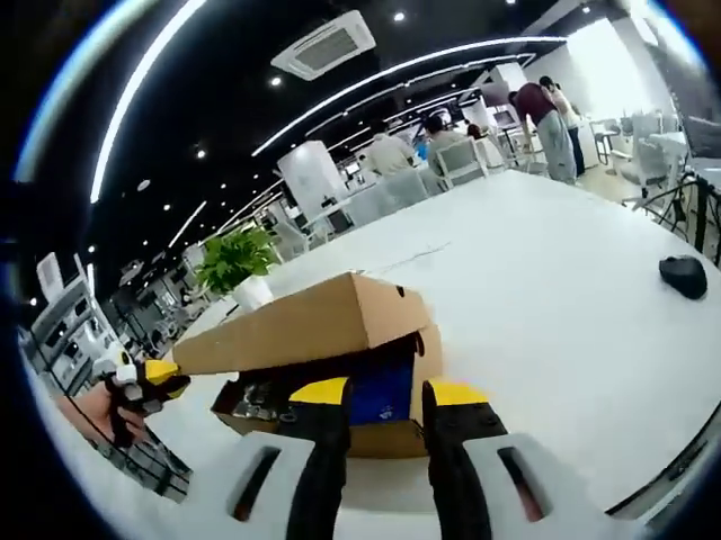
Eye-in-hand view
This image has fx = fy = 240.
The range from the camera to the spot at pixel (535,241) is 38.9 cm.
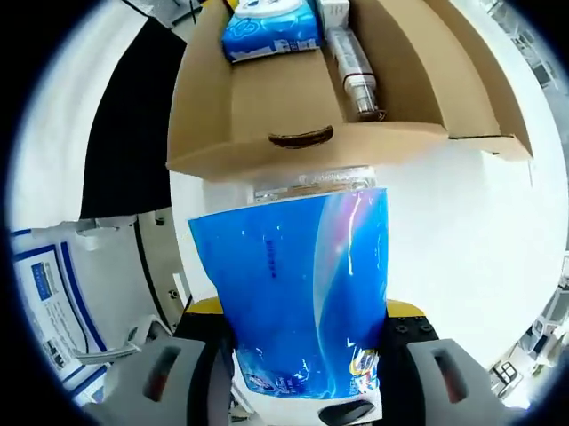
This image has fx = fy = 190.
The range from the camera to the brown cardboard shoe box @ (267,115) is 16.2 cm.
